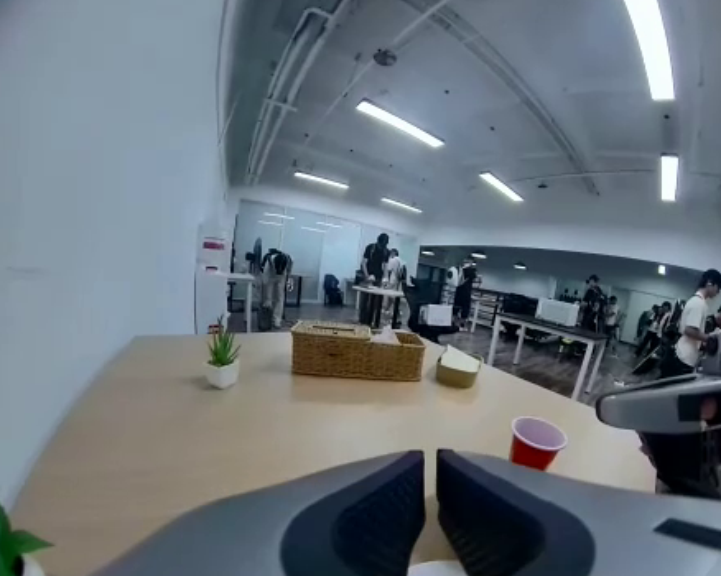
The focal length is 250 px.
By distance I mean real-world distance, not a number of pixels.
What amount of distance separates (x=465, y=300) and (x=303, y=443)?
11.824 ft

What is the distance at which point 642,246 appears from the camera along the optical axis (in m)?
2.463

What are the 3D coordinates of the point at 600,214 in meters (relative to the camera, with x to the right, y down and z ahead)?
(4.071, -1.528, 3.100)

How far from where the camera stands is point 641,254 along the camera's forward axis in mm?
2481

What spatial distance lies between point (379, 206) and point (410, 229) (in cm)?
91.8

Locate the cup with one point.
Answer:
(537, 443)

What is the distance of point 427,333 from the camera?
2777mm

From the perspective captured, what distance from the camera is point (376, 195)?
5.877 metres

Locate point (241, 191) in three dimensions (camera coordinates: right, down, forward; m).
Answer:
(-2.485, -1.992, 5.093)

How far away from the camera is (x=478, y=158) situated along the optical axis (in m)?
3.905

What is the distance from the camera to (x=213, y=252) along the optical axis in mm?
2307

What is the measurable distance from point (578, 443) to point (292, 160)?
5836mm

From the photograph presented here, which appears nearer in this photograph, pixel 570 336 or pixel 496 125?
pixel 570 336

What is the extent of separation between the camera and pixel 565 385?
2.107 m

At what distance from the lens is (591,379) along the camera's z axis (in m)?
1.909

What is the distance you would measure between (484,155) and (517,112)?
1.194 meters

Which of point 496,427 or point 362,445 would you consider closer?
point 362,445

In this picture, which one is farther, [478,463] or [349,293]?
[349,293]
